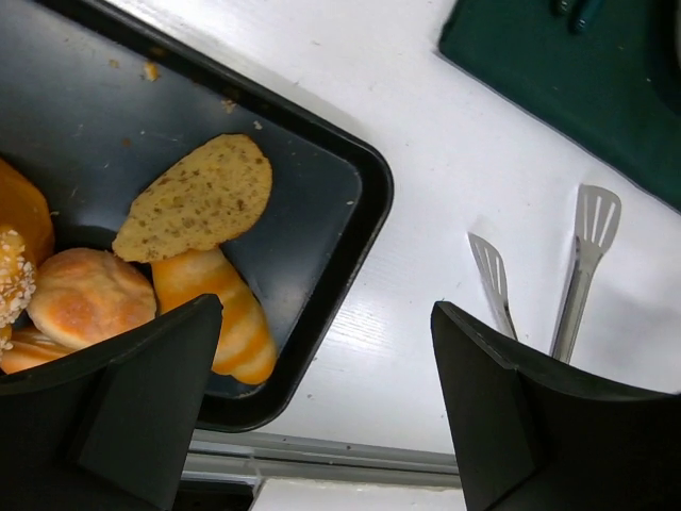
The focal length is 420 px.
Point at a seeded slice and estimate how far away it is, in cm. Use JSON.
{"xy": [211, 196], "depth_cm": 24.1}
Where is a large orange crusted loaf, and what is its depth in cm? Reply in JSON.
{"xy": [193, 274], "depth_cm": 25.7}
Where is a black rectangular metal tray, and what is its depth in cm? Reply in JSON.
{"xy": [90, 130], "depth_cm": 23.4}
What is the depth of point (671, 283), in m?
0.478
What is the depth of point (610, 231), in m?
0.409
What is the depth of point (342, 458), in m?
0.413
